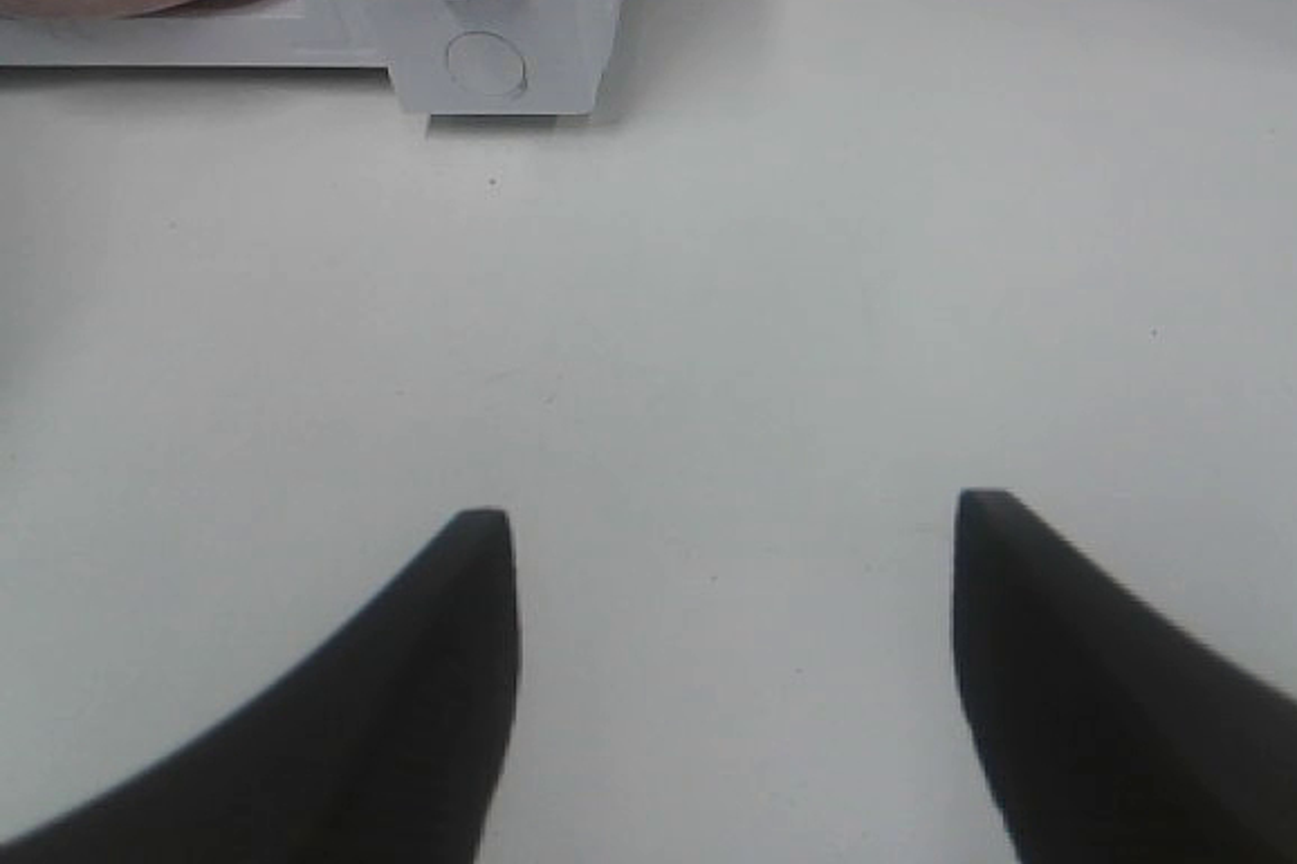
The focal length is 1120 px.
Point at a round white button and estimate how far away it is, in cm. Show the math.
Pixel: (485, 66)
Edges: (447, 63), (523, 63)
Span in pixels = 523 - 447 = 76 px
True span: about 3.4 cm
Distance = focal length * true span / span in pixels = 1120 * 3.4 / 76 = 50.1 cm
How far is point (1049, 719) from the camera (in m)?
0.093
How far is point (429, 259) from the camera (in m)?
0.489
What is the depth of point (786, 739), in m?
0.352
